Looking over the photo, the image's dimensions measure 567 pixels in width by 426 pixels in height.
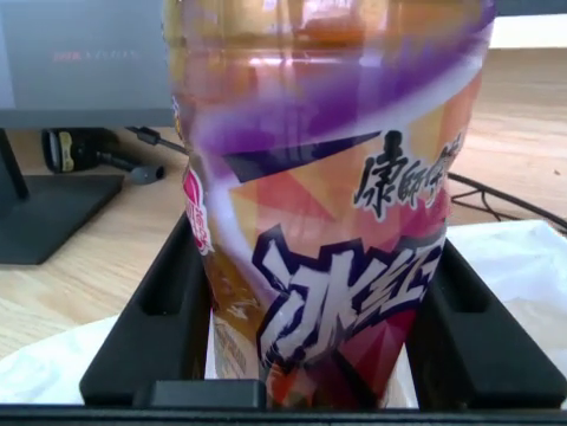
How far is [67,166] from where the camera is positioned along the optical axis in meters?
0.49

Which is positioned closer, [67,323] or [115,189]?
[67,323]

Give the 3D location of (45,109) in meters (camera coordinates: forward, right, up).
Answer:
(0.323, -0.204, 0.089)

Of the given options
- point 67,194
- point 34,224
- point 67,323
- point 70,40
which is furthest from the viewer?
point 67,194

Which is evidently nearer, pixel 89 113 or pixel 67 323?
pixel 67 323

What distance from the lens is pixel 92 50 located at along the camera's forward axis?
0.31m

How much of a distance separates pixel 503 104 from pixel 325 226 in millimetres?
352

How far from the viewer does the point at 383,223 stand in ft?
0.22

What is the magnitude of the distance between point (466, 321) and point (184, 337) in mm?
56

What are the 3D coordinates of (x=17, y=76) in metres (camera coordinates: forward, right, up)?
(0.318, -0.225, 0.115)

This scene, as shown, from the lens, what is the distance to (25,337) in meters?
0.24

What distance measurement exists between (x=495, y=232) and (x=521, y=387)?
0.13 meters

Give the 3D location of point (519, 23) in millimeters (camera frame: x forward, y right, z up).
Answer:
(234, 141, 114)

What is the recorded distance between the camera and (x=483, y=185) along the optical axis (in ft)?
1.24

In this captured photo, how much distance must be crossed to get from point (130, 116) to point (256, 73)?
0.30 metres

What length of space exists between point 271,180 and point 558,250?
0.16 metres

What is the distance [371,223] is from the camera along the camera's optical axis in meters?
0.07

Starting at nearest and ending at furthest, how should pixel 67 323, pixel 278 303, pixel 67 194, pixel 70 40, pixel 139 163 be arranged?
pixel 278 303 → pixel 67 323 → pixel 70 40 → pixel 67 194 → pixel 139 163

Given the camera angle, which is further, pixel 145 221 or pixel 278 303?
pixel 145 221

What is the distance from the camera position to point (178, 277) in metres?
0.09

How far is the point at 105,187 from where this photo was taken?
1.405 feet

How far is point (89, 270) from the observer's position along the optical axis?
30.7 cm

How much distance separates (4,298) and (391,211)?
1.037 feet
